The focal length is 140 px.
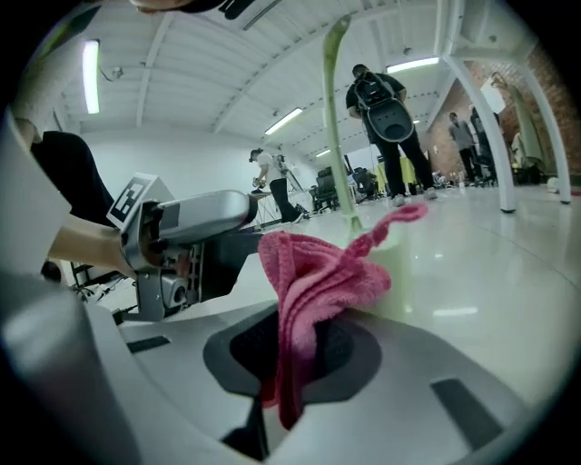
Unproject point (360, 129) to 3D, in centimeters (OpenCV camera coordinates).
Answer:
(264.3, -410.1, 436.8)

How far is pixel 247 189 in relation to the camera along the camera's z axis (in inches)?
136.66

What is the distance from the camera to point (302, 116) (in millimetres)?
3260

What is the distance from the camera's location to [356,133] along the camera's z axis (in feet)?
15.198

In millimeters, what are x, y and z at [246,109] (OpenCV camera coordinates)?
(-1116, -2902, 2488)

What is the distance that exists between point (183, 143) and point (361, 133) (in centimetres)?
624.3

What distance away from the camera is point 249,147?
11.892 ft

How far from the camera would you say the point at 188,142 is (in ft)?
7.578

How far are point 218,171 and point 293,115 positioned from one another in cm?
223.0

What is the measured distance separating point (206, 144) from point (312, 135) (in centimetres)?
365.5

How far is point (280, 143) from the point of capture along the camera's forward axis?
4.564 metres

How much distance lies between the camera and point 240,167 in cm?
335.1

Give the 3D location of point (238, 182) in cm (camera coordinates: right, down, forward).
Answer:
(-143.9, -131.4, 328.9)

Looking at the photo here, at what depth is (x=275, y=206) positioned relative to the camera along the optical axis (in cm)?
421.6

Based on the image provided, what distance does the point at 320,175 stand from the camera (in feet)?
11.781
